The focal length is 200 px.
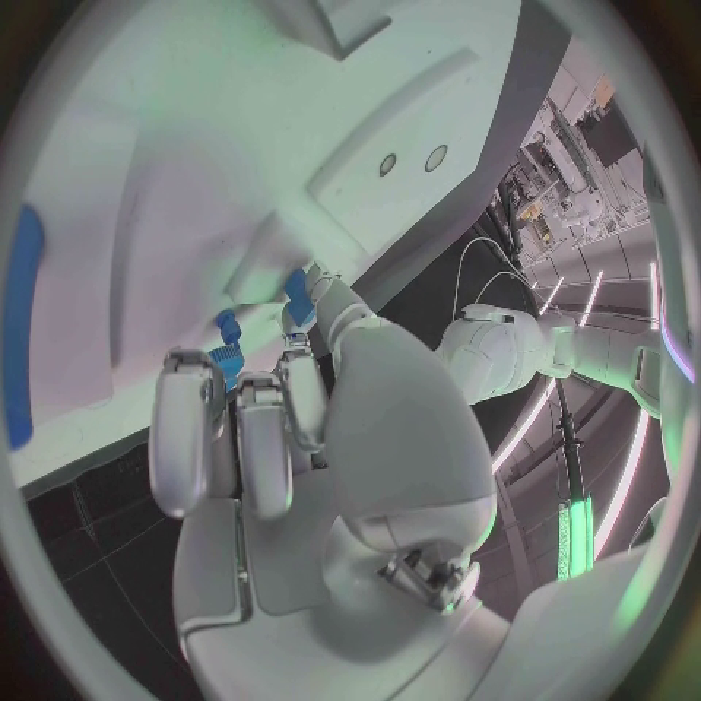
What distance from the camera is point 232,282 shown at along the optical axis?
3.91 inches

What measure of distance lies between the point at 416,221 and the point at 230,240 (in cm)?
20.0

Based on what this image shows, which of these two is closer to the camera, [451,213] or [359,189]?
[359,189]

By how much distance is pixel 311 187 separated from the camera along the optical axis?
83 mm

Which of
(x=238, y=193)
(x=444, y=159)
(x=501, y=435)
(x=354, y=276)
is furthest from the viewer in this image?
(x=501, y=435)

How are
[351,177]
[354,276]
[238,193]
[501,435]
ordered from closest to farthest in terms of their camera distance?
[238,193] → [351,177] → [354,276] → [501,435]

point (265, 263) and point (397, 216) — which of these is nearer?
point (265, 263)

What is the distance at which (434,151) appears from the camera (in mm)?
98

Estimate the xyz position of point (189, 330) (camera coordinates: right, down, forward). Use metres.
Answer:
(-0.098, -0.010, 0.101)

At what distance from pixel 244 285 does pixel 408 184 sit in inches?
4.93

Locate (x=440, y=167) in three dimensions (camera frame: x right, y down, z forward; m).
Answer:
(0.077, -0.118, 0.120)

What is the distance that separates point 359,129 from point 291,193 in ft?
0.134

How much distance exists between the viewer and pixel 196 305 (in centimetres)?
9.2

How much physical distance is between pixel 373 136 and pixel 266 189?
53 millimetres

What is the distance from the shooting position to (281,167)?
0.066m

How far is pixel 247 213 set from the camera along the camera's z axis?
73mm

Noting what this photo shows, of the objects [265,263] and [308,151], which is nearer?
[308,151]

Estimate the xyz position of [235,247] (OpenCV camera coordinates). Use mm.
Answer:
(-54, -41, 84)

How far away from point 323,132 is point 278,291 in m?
0.088

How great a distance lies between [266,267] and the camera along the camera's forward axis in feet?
0.342

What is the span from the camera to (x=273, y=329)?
19.8 centimetres

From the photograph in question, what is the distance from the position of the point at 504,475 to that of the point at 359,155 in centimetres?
373.9

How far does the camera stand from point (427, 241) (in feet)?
1.025
